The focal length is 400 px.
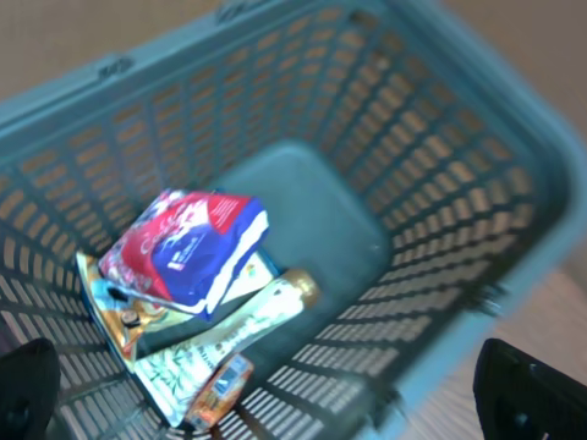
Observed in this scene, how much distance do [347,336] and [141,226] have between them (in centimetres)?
23.7

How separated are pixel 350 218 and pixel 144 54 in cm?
35.3

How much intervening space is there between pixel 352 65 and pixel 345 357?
11.08 inches

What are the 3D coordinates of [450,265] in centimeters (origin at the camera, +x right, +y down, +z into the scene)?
(14.2, 4.2, 37.4)

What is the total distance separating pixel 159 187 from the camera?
43.0cm

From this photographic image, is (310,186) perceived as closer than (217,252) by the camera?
No

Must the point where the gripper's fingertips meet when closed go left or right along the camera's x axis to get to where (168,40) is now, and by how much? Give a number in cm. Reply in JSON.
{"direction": "left", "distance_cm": 8.1}

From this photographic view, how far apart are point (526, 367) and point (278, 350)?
41.6cm

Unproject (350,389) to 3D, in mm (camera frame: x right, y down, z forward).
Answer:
(39, 116, 276)

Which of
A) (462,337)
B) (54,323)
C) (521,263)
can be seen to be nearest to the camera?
(462,337)

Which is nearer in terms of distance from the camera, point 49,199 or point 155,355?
point 49,199

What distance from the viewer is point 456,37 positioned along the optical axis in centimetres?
32.3

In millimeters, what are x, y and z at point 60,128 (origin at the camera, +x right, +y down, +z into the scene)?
(-160, -63, 259)

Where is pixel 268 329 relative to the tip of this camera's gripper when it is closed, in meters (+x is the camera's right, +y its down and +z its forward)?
(-0.019, 0.087, 0.345)

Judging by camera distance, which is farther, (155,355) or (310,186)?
(310,186)

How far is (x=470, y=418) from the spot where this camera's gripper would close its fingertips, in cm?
4.8

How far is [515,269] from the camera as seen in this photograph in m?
0.276

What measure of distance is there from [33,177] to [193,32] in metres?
0.162

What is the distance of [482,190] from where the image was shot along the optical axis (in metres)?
0.393

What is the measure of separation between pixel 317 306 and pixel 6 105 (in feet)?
1.251

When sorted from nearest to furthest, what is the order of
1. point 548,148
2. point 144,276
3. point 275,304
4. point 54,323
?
point 54,323 → point 548,148 → point 144,276 → point 275,304

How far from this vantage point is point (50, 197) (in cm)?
31.3

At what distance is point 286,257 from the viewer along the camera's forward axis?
0.514m

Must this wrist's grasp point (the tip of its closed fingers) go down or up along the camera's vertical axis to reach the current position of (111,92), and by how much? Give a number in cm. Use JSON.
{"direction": "up", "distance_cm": 12.2}

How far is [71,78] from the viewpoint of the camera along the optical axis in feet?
0.805

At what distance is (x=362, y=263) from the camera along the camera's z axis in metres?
0.530

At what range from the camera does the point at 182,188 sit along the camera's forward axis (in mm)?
474
